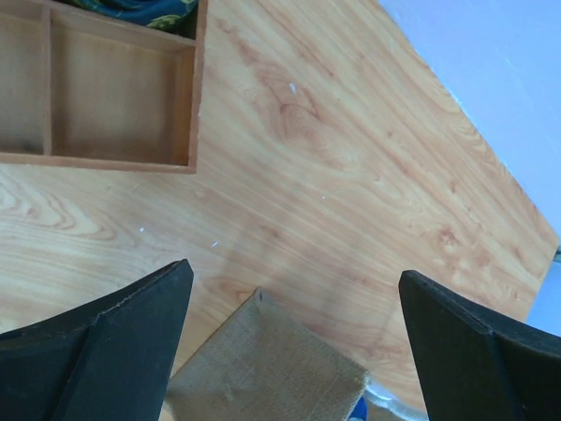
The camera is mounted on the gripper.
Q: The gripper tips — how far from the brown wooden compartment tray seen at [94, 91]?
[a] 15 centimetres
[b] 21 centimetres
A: b
